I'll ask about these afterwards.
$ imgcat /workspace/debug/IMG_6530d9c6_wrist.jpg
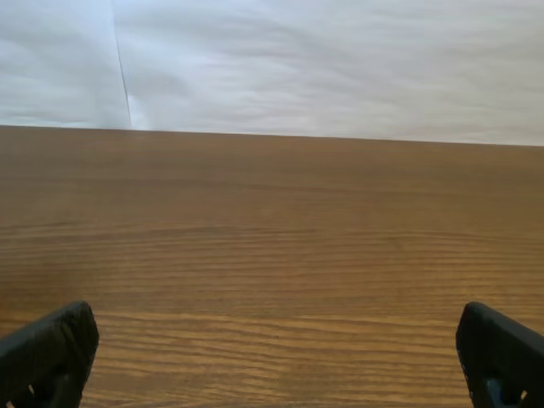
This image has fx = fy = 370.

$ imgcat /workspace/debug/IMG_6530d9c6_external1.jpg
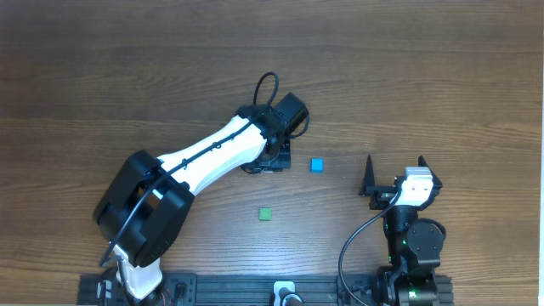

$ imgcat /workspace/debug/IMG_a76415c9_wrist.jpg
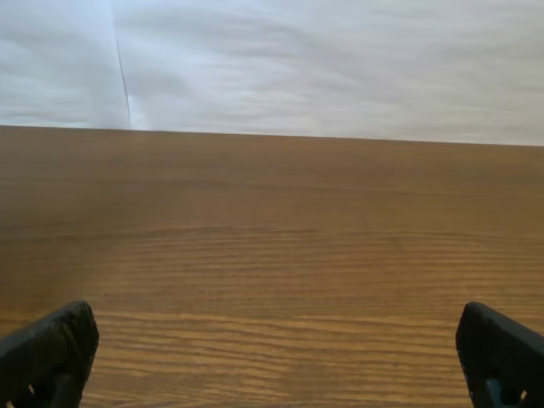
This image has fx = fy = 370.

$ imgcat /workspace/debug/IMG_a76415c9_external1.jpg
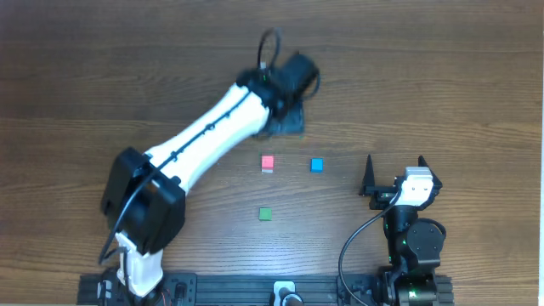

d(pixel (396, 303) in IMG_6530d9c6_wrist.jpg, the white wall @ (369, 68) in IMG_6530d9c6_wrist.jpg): 0.376 m
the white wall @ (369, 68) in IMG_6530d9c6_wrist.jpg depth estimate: 0.558 m
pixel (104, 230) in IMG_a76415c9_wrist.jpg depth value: 0.395 m
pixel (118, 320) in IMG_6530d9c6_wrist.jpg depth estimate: 0.299 m
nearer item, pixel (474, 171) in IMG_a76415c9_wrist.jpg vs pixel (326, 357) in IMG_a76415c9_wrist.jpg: Pixel (326, 357) in IMG_a76415c9_wrist.jpg
